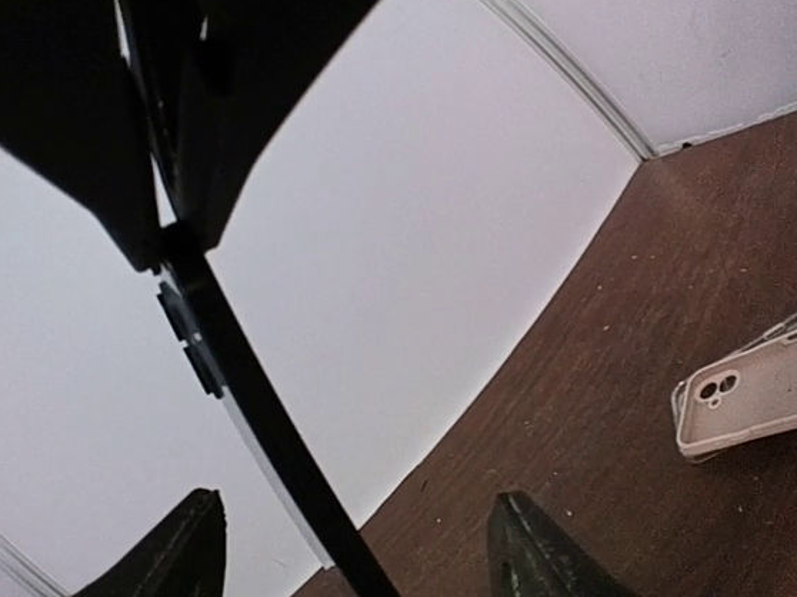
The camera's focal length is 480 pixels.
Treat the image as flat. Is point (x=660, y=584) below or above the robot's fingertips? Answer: Below
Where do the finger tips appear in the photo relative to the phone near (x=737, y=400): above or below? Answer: Below
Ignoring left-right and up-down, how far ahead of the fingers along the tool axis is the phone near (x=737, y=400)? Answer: About 131 millimeters
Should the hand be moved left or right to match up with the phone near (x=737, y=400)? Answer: Right
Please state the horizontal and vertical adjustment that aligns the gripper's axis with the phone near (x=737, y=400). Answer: 264 millimeters right, then 99 millimeters down
